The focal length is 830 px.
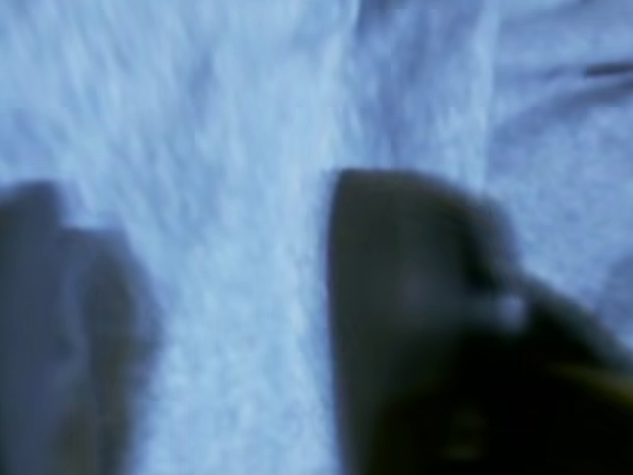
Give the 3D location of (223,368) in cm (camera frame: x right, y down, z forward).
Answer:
(-2.3, 3.2, 19.7)

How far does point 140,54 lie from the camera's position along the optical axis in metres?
0.186

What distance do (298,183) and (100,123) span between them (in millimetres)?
52

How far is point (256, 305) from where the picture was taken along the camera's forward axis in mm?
202

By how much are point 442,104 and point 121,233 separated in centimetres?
8.5

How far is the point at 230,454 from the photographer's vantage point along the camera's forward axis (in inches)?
7.84

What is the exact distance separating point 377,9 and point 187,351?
0.322 ft

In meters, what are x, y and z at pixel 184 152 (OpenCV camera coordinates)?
(-0.031, -0.020, 0.192)

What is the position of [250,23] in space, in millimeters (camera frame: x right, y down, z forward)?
(-17, -51, 202)

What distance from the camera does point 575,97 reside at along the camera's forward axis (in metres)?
0.309

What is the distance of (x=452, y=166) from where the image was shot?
8.44 inches

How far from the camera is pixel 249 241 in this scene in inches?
7.91

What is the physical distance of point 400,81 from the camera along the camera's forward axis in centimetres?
21.5

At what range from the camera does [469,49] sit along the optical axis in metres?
0.212

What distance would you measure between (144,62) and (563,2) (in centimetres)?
18.3

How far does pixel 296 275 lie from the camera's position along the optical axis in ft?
0.682
